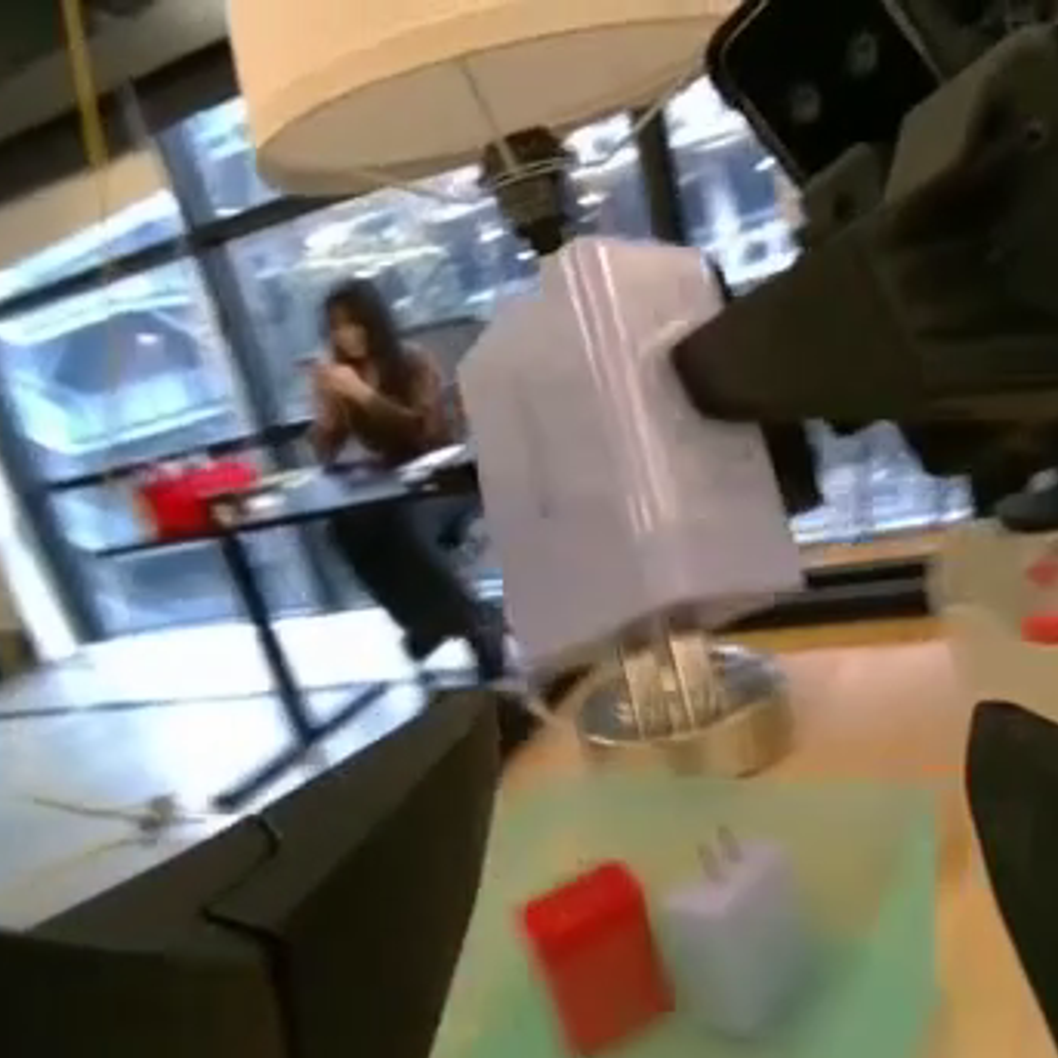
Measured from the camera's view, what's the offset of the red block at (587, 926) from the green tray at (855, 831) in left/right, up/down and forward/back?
Left 10.2 cm, down 3.2 cm, back 1.4 cm.
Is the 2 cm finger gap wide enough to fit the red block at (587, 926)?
Nope.
